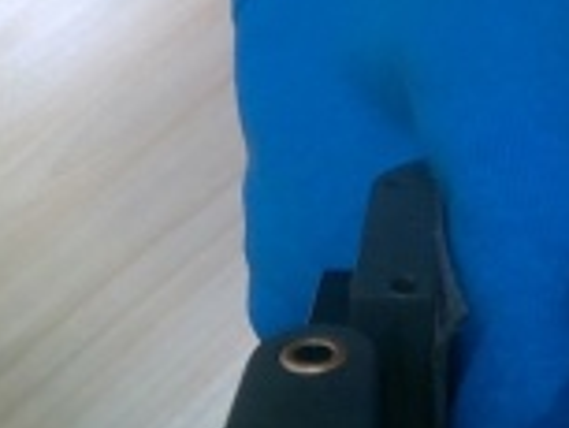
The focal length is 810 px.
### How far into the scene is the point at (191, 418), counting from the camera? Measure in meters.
The point at (191, 418) sits about 0.271 meters away.

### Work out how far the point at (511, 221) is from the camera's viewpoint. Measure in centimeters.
The point at (511, 221) sits about 8.7 centimeters away.

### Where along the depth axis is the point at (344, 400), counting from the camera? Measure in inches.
Somewhere near 2.6 inches.

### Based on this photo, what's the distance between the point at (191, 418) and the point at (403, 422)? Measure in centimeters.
Straight line: 20.5 centimeters.

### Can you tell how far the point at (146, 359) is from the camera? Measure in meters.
Roughly 0.283 meters from the viewpoint.

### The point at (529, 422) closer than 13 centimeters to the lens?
yes

